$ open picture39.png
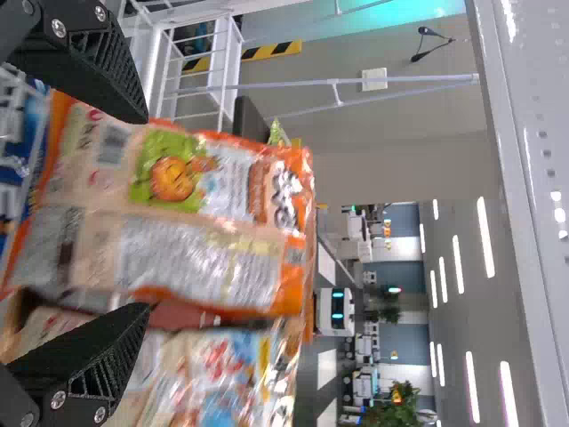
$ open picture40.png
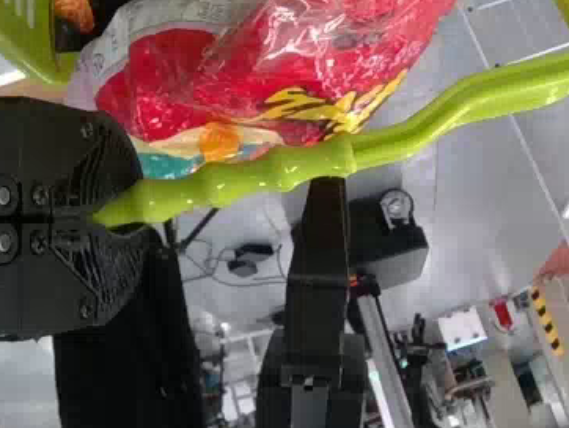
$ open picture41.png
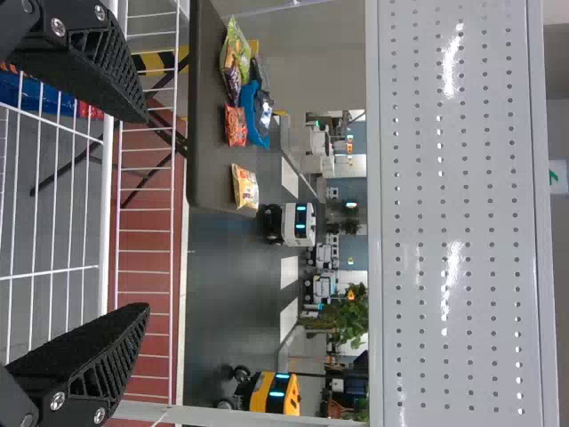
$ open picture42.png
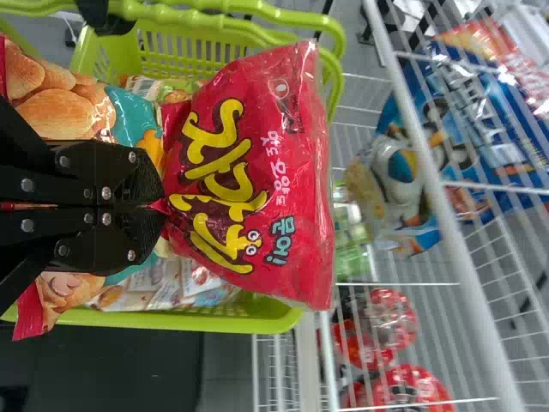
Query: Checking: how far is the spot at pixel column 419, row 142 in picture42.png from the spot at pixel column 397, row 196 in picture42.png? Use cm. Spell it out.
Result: twenty-two centimetres
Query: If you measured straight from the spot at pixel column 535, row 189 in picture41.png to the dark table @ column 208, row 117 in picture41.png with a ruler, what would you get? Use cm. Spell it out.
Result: one hundred nine centimetres
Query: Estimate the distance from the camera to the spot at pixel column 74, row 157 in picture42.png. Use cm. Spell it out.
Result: eleven centimetres
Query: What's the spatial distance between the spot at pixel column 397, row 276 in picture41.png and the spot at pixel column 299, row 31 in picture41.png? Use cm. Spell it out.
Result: one hundred sixty-two centimetres
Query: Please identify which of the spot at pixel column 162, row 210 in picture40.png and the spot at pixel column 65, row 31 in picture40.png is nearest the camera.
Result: the spot at pixel column 162, row 210 in picture40.png
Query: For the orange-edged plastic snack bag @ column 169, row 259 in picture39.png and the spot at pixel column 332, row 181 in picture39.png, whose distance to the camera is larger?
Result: the spot at pixel column 332, row 181 in picture39.png
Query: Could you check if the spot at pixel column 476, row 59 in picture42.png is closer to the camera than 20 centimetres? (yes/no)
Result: no
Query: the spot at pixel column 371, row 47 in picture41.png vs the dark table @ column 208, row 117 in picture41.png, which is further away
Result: the dark table @ column 208, row 117 in picture41.png
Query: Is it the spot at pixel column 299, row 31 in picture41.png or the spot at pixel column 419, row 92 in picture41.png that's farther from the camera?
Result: the spot at pixel column 299, row 31 in picture41.png
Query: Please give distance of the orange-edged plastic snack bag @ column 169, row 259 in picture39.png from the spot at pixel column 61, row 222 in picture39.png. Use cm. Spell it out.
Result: seven centimetres
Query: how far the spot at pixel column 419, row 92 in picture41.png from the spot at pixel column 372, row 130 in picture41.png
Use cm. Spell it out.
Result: seven centimetres
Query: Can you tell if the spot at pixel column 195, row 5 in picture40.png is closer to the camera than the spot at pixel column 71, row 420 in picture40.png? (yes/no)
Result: yes
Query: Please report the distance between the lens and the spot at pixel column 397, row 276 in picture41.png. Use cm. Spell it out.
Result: thirty-nine centimetres
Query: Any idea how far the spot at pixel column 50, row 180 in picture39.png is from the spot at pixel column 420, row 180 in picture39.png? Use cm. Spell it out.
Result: one hundred ninety-three centimetres
